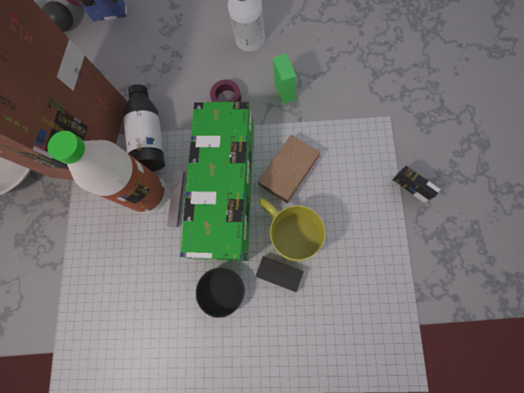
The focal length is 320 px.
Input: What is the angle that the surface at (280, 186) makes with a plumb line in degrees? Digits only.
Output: 90
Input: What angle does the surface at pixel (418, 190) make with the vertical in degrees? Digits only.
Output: 1
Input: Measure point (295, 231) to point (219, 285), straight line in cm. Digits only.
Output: 13.6
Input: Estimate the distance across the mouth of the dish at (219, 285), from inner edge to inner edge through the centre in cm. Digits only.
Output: 6.3
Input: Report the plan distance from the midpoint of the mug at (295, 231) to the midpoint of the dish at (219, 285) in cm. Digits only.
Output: 13.2
